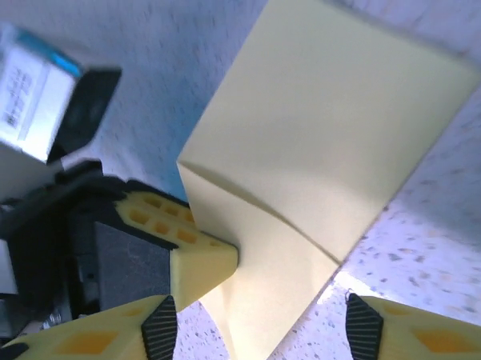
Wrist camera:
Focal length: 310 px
How far vertically does the thin yellow creased paper sheet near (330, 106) sit from the gripper's forward line, in the gripper's own frame? Up 45 millimeters
which way to nudge the arm for the thin yellow creased paper sheet, left or right Right
Along the approach axis, how far is the thin yellow creased paper sheet ahead of the jaws? 80 millimeters
